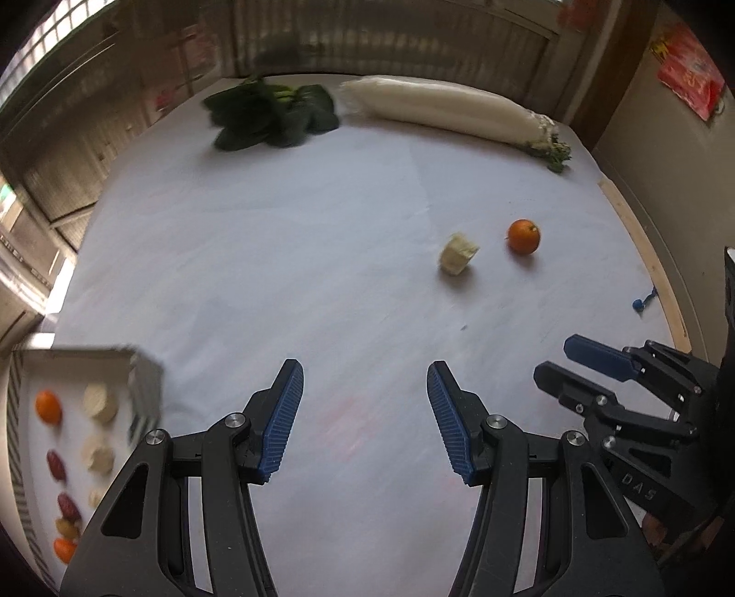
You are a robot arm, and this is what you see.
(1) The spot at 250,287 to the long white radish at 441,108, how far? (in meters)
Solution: 0.308 m.
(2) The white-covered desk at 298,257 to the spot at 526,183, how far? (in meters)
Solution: 0.289 m.
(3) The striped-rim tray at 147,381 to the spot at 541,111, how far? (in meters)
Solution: 0.813 m.
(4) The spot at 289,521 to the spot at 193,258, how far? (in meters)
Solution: 0.212 m.
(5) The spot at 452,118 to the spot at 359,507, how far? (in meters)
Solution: 0.412 m.
